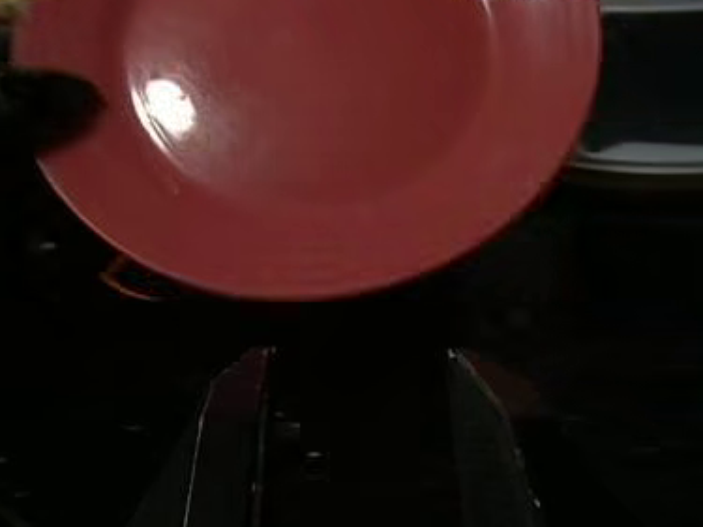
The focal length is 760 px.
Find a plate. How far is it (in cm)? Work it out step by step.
Pixel: (330, 23)
Edges: (15, 60), (597, 60)
Apparent span = 597 - 15 = 582 px
Real span ~ 21.0 cm
Distance = focal length * real span / apparent span = 760 * 21.0 / 582 = 27.4 cm
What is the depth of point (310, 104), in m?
0.282
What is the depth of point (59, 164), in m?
0.270
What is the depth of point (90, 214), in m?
0.260
